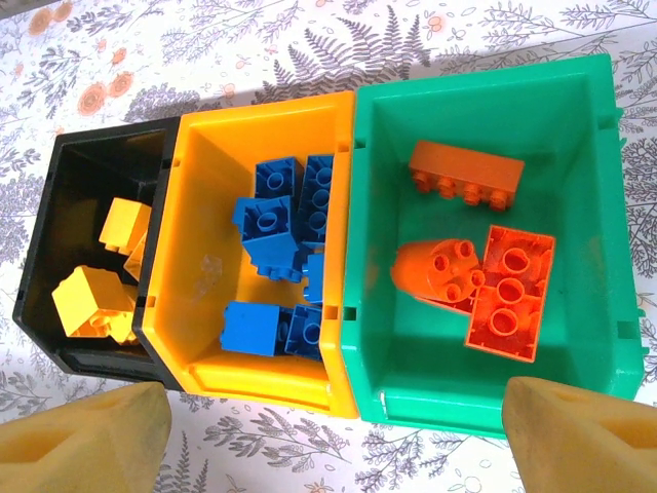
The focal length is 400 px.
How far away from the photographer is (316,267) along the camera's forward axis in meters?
0.252

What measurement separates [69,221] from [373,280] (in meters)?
0.247

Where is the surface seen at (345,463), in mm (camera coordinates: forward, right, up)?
(253, 9, -138)

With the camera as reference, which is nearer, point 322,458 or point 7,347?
point 322,458

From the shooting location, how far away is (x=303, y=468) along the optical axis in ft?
0.855

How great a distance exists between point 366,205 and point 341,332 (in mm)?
63

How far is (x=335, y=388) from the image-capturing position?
213 millimetres

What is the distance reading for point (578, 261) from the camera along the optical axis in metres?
0.200

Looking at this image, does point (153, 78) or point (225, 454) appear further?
point (153, 78)

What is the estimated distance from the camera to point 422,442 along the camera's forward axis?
0.240 metres

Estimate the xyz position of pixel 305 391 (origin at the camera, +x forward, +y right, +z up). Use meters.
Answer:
(0.229, -0.015, -0.083)

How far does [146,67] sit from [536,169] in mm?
382

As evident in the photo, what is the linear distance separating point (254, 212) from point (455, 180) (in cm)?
12.6

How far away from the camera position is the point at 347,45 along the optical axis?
327 mm

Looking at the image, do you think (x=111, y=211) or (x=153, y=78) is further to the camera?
(x=153, y=78)

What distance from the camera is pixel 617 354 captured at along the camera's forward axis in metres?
0.153

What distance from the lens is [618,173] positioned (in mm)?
167
